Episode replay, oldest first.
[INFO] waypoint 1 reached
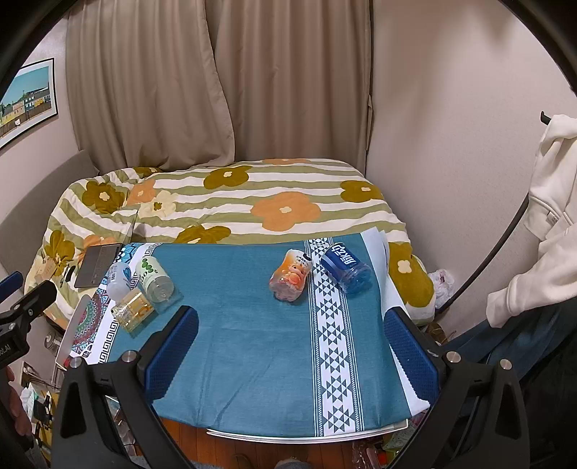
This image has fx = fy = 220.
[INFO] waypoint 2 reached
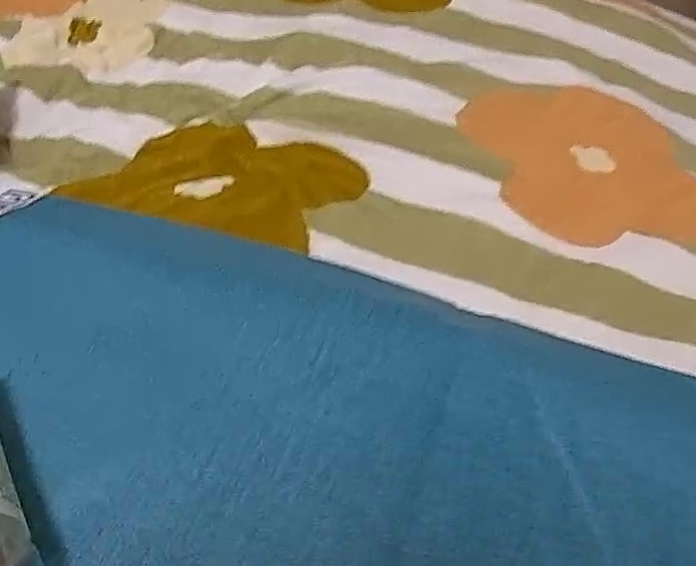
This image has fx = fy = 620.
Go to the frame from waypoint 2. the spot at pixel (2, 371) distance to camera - 21.9 cm
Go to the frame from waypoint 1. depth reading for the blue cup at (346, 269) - 38.7 cm
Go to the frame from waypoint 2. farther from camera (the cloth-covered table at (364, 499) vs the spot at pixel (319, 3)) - the spot at pixel (319, 3)
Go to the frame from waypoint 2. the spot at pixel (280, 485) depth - 19.7 cm
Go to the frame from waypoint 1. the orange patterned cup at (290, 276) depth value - 37.7 cm
